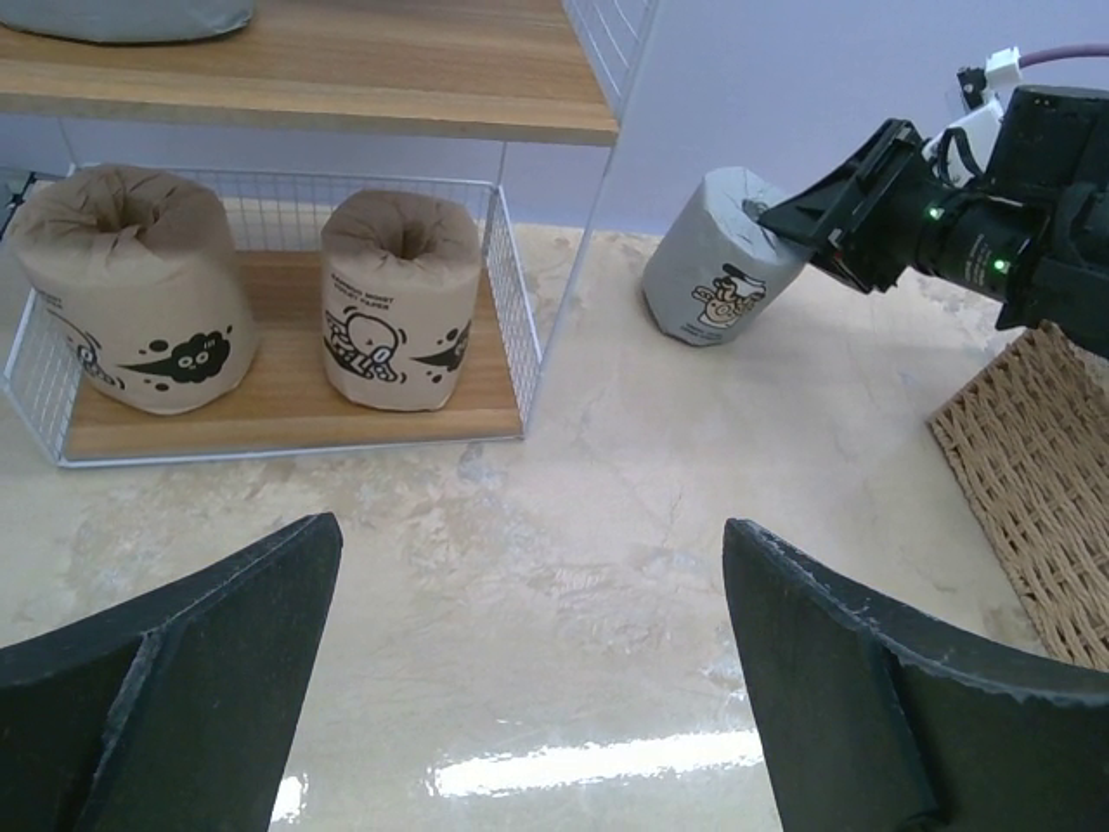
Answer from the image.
To slide the woven wicker basket at (1023, 434) toward the centre of the photo, which side of it should you push on, right or left?
Answer:
right
With 12 o'clock as straight ahead, which is closer to the direction of the woven wicker basket at (1023, 434) for a viewer at the camera looking where it looks: 9 o'clock or 3 o'clock?
Answer:
3 o'clock
